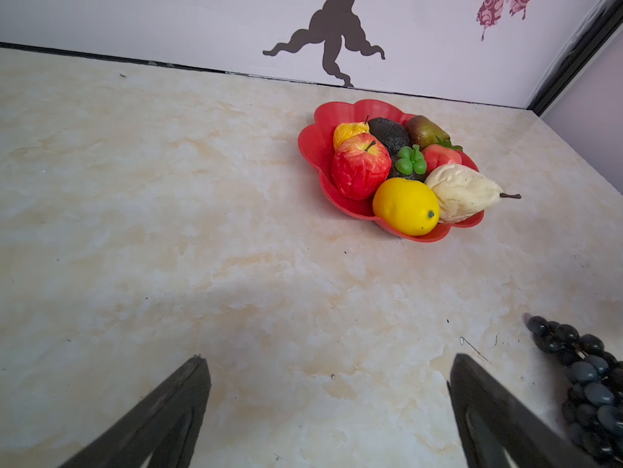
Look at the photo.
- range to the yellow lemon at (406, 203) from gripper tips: 210 mm
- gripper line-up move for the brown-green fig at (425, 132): right: 144 mm / up: 28 mm
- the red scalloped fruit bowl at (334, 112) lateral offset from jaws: right: 13 mm
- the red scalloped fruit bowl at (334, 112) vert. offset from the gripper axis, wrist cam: up: 51 mm
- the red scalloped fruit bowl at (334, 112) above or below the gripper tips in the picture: above
